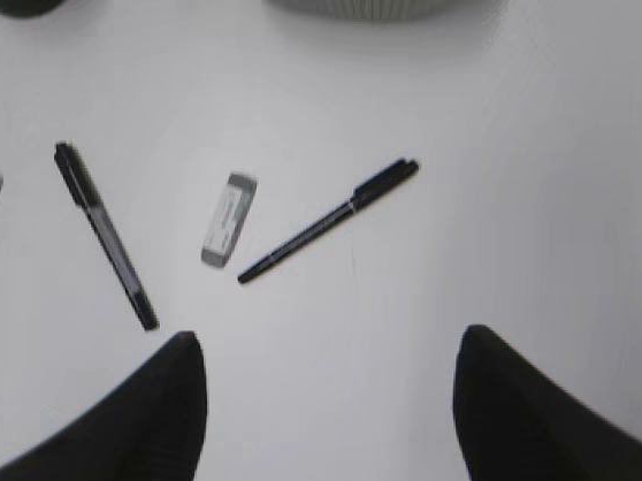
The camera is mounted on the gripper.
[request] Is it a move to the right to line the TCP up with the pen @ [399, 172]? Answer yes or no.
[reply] yes
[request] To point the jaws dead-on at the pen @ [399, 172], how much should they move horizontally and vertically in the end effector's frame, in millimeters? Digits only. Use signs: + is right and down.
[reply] (47, 25)
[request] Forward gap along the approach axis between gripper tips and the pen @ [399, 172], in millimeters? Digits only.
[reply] 241
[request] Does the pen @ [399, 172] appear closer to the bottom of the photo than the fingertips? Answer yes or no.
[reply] no
